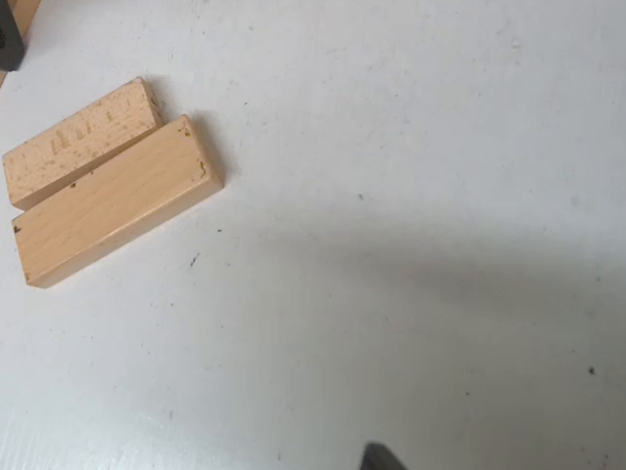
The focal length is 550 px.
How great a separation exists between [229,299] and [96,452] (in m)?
0.076

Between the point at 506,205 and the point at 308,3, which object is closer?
the point at 506,205

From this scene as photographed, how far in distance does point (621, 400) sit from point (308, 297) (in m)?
0.088

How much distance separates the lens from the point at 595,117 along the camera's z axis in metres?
0.210

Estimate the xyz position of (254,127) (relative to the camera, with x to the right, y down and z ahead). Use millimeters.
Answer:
(-24, -41, 224)

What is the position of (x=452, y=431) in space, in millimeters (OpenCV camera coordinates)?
(38, 55, 195)

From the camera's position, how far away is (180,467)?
0.201m

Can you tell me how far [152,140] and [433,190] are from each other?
10.4cm

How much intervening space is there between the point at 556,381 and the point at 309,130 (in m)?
0.106

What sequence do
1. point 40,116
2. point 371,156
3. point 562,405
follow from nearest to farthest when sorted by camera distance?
point 562,405 < point 371,156 < point 40,116

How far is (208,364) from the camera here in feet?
0.679

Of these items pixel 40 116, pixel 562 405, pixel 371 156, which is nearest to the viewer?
pixel 562 405

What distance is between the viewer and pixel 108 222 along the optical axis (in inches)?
8.22

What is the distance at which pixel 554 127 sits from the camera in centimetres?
21.1

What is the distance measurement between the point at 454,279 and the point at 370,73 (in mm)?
77

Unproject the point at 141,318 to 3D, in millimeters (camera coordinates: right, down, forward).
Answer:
(-68, 32, 214)

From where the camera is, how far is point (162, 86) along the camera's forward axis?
23.4 cm

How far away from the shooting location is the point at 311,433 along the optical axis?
19.9 centimetres

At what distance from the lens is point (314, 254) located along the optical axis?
0.211 m

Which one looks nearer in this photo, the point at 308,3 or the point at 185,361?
the point at 185,361

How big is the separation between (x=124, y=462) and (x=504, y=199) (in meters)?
0.158

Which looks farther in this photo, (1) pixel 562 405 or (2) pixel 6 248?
(2) pixel 6 248

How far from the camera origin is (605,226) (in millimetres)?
203
